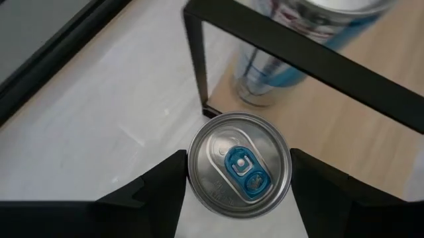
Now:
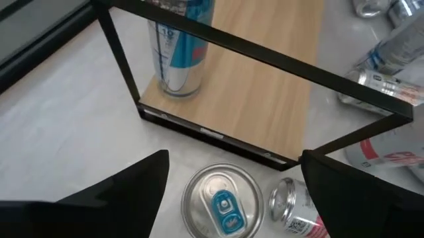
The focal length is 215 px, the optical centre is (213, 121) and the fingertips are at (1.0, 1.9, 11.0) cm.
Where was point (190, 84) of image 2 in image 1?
[267, 99]
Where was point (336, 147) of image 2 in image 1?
out of view
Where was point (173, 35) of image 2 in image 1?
[281, 64]
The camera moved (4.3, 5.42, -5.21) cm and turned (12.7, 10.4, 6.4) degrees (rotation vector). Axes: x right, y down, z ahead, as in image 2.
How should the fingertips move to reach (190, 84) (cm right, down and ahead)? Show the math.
Match in image 1: (267, 99)
Lens distortion: small
Corrected for the turn = (267, 99) rotated by (-12.7, -10.4, -6.4) degrees = (227, 143)
Parallax in y = 143 - 84 = 59 px
Pixels from centre = 143 - 121 = 22 px
Depth = (focal length · move down - pixels from centre · move ahead) / parallax = (215 · 5.42 - 22 · (-5.21)) / 59 = (1165.3 - (-114.62)) / 59 = 1279.92 / 59 = 21.7 cm
Right of the camera = (x - centre x) · depth / focal length = (190 - 213) · 21.7 / 215 = -2.3 cm
Down from the camera = (y - centre y) · depth / focal length = (84 - 121) · 21.7 / 215 = -3.7 cm
From the fingertips = (right, down, depth) - fingertips = (-2.3, -3.7, 21.7) - (1.0, 1.9, 11.0) = (-3.3, -5.6, 10.7) cm
Between the fingers? no
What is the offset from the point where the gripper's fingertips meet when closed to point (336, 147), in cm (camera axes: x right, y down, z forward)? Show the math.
Match in image 1: out of view, so can't triangulate
Depth ≈ 18.3 cm
Right of the camera = (x - centre x) · depth / focal length = (336 - 213) · 18.3 / 215 = 10.5 cm
Down from the camera = (y - centre y) · depth / focal length = (147 - 121) · 18.3 / 215 = 2.2 cm
From the fingertips = (right, down, depth) - fingertips = (10.5, 2.2, 18.3) - (1.0, 1.9, 11.0) = (9.5, 0.3, 7.3) cm
Between the fingers? no
